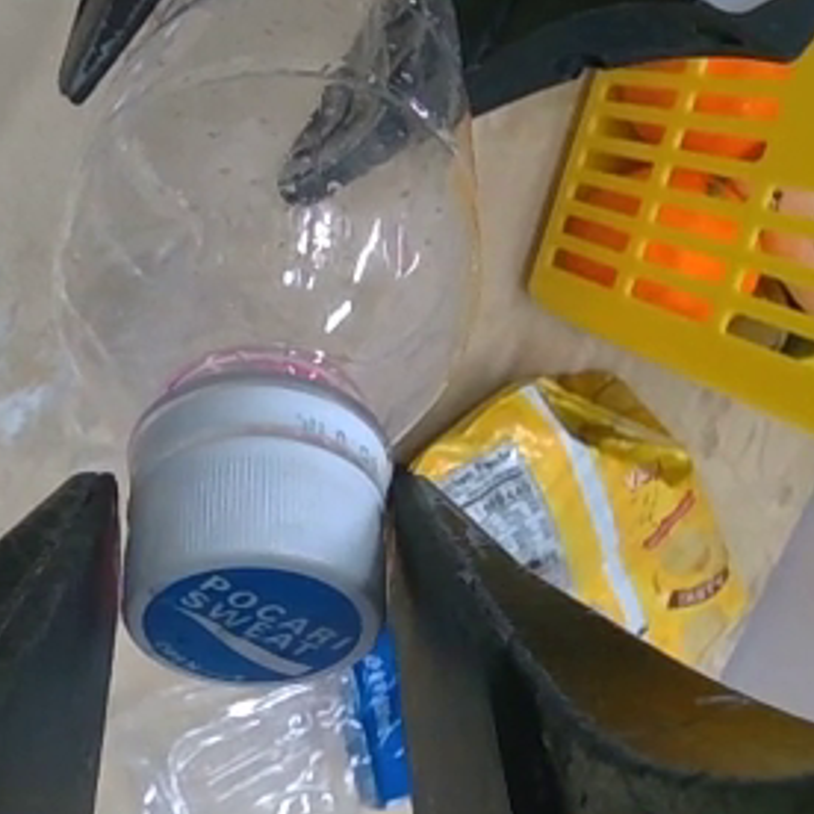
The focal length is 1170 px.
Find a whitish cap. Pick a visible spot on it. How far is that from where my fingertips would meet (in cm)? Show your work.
Where the fingertips would meet: at (248, 497), depth ≈ 14.9 cm
Whitish cap: at (252, 550), depth ≈ 12.5 cm
Forward = object depth - fingertip depth = 12.5 - 14.9 = -2.4 cm
Right of the fingertips ≈ 0.1 cm
Down from the fingertips ≈ 0.3 cm
Total distance = √(forward² + right² + down²) = √((-2.4)² + 0.1² + 0.3²) = 2.4 cm
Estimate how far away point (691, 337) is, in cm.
41.4
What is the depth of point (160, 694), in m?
0.465
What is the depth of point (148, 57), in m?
0.175
